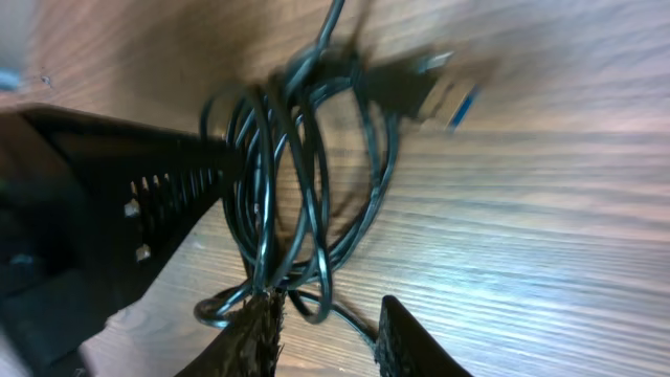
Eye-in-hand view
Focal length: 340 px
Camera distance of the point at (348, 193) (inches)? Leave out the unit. 7.0
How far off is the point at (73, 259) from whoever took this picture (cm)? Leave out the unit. 9.4
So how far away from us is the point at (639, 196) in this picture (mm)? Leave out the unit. 126
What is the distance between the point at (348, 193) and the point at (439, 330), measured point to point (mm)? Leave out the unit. 89
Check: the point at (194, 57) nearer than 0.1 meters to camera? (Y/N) N.
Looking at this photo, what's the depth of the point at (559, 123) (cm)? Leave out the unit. 12.9
